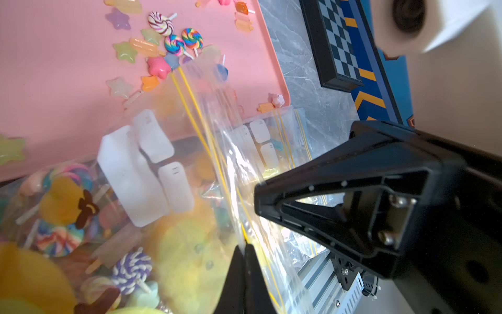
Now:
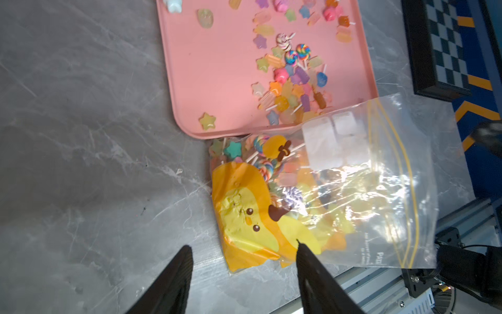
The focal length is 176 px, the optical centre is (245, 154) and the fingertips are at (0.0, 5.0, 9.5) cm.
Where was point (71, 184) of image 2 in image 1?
out of view
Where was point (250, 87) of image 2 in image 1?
[104, 84]
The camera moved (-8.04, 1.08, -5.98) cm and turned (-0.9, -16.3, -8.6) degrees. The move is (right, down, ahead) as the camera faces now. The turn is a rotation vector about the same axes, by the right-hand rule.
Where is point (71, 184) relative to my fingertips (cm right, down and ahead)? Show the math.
Same point in image 1: out of view, so can't triangulate
Depth ≈ 17.9 cm
Right of the camera ≈ -17.7 cm
Down from the camera ≈ 2.9 cm
Offset = (right, down, depth) - fingertips = (-17.7, 2.9, 17.9) - (0.0, 5.0, 9.5) = (-17.7, -2.1, 8.4) cm
Would closing now pinch that exact spot? no
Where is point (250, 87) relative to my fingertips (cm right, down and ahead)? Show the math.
Same point in image 1: (104, 84)
Lens distortion: small
With the camera's turn undone = (104, 84) rotated by (0.9, 16.3, 8.6) degrees = (182, 78)
Parallax in x = 182 - 250 = -68 px
Pixels from centre = 182 - 245 = -63 px
Depth = (focal length · move right - pixels from centre · move ahead) / parallax = (176 · (-8.04) - (-63) · (-5.98)) / (-68) = (-1415.04 - 376.74) / (-68) = -1791.78 / (-68) = 26.3 cm
Right of the camera ≈ 0.7 cm
Down from the camera ≈ -9.3 cm
Offset = (right, down, depth) - fingertips = (0.7, -9.3, 26.3) - (0.0, 5.0, 9.5) = (0.7, -14.3, 16.8) cm
Would closing now pinch that exact spot? no
